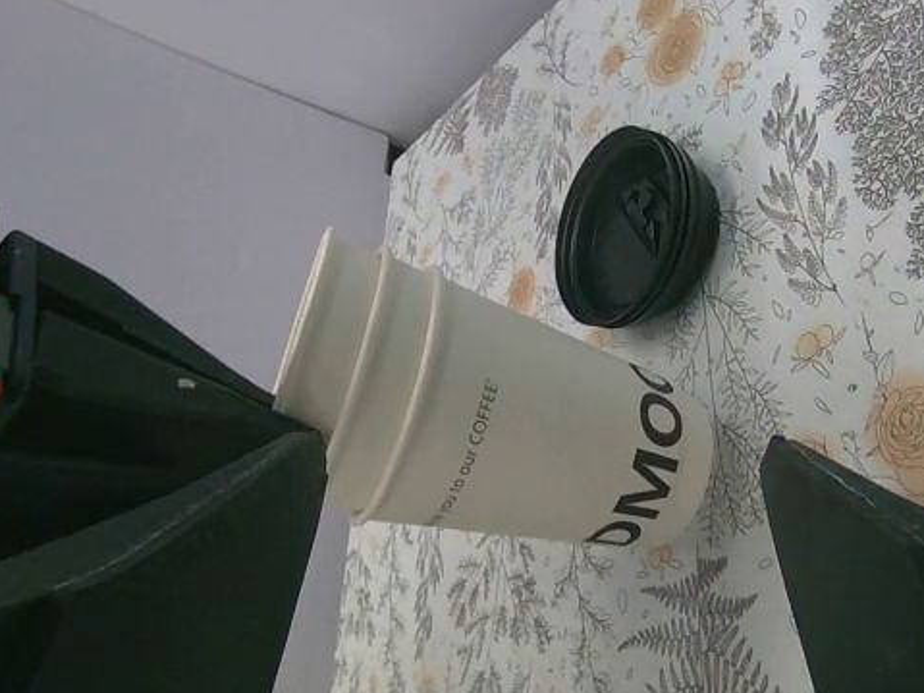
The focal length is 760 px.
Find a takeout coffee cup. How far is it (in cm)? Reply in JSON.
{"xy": [465, 419], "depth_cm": 21.9}
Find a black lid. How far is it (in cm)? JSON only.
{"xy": [637, 226], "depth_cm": 34.9}
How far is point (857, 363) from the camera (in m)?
0.262
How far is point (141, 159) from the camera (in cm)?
59.2
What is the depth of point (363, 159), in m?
0.711
